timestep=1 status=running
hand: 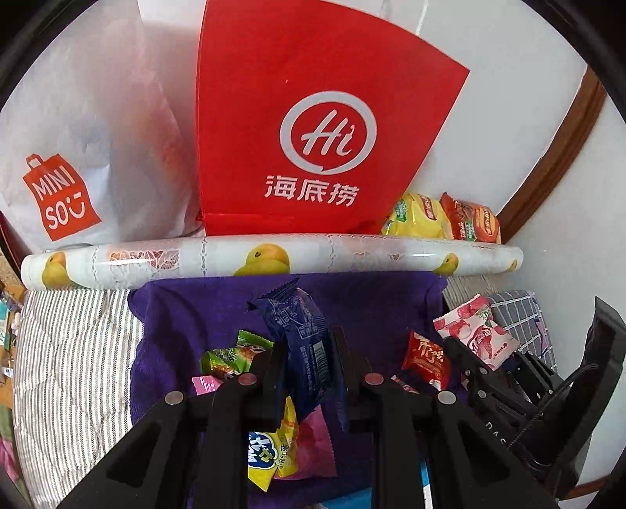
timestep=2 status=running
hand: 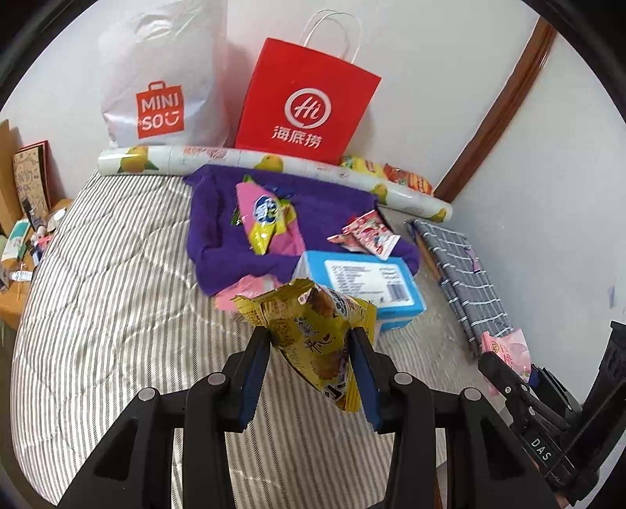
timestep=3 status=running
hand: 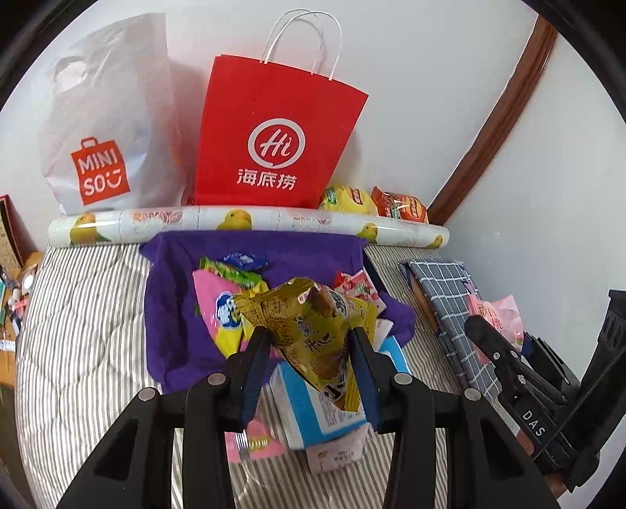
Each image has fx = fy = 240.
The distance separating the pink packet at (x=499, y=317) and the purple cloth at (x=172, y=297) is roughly 33.5 cm.
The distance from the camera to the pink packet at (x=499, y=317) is 15.1 cm.
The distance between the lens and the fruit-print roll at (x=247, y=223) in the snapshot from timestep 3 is 34.2 cm.
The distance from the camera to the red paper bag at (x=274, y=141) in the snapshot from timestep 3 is 30.7 cm.
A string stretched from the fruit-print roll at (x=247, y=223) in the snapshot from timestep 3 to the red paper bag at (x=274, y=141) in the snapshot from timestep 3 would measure 12.8 cm.
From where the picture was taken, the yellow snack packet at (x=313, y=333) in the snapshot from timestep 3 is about 10.7 cm away.
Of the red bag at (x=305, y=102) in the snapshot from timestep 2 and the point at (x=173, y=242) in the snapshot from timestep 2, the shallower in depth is the point at (x=173, y=242) in the snapshot from timestep 2.
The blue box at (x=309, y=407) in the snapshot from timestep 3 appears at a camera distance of 19.7 cm.
